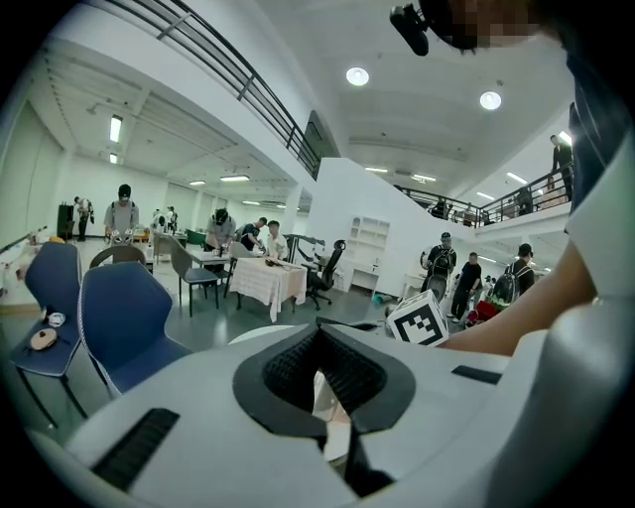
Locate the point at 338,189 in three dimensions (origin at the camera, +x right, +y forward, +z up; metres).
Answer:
(0.590, 4.468, 2.009)

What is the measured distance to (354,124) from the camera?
496.9 centimetres

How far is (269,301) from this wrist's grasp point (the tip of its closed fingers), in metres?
1.596

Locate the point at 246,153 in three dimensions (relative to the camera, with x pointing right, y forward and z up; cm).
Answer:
(-172.2, 292.3, 233.8)

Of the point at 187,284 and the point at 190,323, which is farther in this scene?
the point at 187,284

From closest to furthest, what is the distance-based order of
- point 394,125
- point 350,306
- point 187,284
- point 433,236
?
1. point 187,284
2. point 350,306
3. point 433,236
4. point 394,125

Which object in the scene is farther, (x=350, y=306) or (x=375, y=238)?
(x=375, y=238)

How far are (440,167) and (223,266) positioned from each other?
934.6 cm

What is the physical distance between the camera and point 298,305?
2.580 meters

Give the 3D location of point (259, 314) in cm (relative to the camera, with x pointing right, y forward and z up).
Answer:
(-85.1, 193.2, -86.3)

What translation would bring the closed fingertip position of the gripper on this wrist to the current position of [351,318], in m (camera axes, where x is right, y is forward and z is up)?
(0.555, 2.391, -1.128)

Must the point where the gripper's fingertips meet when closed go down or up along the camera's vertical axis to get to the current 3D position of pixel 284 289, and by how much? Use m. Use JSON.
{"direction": "down", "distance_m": 0.366}

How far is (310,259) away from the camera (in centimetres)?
342.0

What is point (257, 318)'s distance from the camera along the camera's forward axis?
1813 mm

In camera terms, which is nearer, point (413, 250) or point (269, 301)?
point (269, 301)

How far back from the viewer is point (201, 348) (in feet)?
3.431

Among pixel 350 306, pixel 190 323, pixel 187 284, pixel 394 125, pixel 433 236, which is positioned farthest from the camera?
pixel 394 125

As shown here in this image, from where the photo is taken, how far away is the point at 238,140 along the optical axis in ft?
6.670

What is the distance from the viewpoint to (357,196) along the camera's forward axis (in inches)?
167.65

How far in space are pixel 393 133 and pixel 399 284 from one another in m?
5.921

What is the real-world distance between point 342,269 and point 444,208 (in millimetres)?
5022

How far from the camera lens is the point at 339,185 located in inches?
175.91

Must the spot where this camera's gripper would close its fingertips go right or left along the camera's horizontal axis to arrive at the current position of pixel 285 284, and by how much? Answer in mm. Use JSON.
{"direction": "left", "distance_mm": 402}

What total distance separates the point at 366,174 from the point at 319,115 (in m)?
2.675

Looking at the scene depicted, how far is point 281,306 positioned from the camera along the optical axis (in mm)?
2373

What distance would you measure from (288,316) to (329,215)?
3282 mm

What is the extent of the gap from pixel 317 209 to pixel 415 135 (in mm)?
5088
